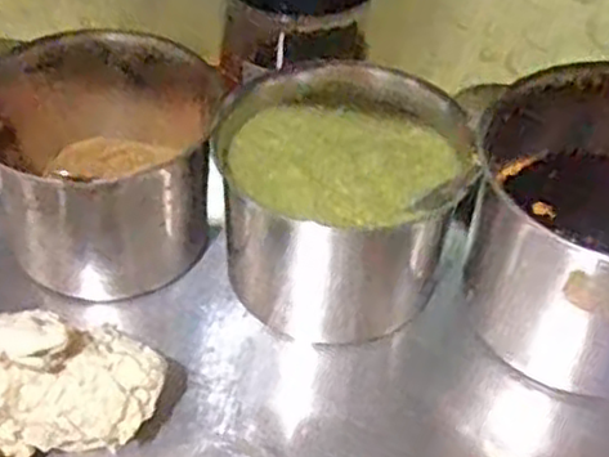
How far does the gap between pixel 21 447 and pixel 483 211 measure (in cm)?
26.1

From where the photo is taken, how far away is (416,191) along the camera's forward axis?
457mm

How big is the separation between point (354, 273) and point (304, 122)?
9.1 centimetres

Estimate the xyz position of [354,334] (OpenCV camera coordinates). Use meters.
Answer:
(0.028, 0.060, 0.489)

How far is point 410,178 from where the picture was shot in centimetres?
46.3

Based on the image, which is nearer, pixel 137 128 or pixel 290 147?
pixel 290 147

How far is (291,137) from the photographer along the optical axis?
0.483m

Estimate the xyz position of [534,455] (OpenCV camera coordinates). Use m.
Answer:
(0.137, 0.136, 0.523)

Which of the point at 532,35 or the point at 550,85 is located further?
the point at 532,35

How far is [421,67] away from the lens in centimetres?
71.8

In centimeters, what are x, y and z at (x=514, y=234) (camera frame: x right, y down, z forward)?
(10.4, 0.4, 45.2)

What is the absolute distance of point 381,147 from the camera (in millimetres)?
478

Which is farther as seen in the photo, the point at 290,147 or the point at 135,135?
the point at 135,135

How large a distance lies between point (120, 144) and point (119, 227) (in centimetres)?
9.6

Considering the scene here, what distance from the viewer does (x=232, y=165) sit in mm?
460

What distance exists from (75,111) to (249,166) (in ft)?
0.430

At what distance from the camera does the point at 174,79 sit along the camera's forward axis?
0.536 m

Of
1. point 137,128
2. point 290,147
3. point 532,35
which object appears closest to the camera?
point 290,147

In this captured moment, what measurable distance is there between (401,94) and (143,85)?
0.157 meters

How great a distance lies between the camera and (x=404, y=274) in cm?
47.2

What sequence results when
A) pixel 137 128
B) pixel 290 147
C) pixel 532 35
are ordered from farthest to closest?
pixel 532 35 > pixel 137 128 > pixel 290 147

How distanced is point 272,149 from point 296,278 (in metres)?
0.076

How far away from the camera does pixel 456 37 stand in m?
0.708
